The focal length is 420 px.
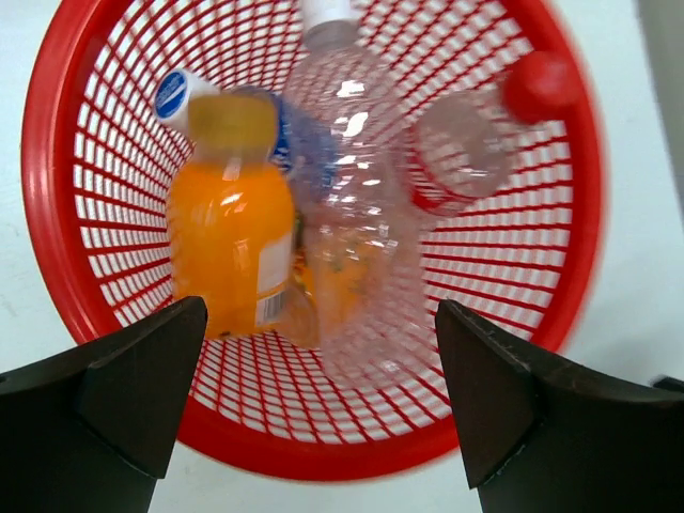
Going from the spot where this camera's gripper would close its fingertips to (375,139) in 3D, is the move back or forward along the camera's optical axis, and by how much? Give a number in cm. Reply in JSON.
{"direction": "forward", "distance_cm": 6.8}

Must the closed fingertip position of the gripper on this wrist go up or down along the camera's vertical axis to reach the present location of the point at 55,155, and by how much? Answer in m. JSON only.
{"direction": "up", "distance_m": 0.055}

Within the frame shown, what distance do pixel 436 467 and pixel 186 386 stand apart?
1.264 ft

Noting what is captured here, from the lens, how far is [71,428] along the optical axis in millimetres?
76

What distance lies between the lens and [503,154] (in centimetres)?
19.4

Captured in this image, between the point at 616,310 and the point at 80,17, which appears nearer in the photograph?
the point at 80,17

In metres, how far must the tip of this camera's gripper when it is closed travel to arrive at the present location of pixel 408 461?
0.083

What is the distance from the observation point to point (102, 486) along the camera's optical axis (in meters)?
0.086

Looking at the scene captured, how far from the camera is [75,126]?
0.163m

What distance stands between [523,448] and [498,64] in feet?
0.859

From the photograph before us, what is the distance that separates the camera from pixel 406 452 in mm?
180

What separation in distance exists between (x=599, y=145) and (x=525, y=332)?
11.2 cm

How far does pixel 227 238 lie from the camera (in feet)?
0.623

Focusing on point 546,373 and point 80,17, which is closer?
point 546,373

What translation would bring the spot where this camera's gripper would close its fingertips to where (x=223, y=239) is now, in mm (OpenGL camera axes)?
(-44, 26, -40)

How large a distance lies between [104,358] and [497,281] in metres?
0.235

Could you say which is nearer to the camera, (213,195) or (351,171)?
(213,195)

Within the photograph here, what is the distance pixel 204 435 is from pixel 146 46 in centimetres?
20.5

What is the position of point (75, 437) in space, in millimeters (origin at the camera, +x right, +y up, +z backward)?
(-48, -33, -77)

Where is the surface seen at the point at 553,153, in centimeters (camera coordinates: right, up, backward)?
(13.3, 6.5, -25.2)

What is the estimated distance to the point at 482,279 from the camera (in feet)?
0.910

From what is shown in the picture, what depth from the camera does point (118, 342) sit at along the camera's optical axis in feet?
0.325

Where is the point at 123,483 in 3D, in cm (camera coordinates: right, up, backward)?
(-4.8, -5.1, -9.5)

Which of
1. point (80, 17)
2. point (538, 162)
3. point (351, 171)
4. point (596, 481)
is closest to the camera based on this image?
point (596, 481)

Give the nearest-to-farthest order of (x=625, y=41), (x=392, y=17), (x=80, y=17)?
(x=80, y=17) < (x=392, y=17) < (x=625, y=41)

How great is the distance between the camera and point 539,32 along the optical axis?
0.237 meters

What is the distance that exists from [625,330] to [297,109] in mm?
503
